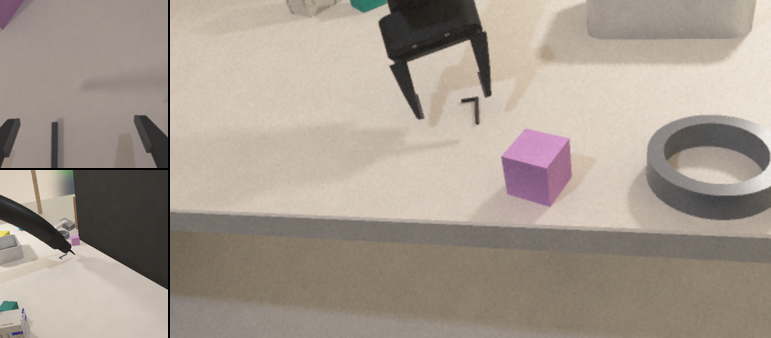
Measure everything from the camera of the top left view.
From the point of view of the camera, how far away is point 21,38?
0.173 m

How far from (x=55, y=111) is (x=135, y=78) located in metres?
0.059

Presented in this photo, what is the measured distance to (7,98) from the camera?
0.529 ft

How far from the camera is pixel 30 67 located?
0.540 feet

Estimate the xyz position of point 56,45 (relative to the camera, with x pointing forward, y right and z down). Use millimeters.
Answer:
(166, -21, -29)

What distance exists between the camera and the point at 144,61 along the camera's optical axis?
151 mm

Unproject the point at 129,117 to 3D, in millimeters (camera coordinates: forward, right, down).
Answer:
(143, 29, 22)

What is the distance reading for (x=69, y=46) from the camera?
0.537 feet

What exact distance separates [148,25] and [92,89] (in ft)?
0.198

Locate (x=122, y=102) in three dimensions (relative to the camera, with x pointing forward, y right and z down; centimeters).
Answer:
(14.6, 2.5, 1.2)

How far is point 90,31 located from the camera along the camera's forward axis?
0.537 ft

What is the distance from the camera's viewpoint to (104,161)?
5.46 inches

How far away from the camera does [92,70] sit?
0.156 m

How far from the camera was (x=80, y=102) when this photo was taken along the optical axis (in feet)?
0.496

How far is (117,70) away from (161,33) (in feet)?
0.131

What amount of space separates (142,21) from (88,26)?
0.039 meters
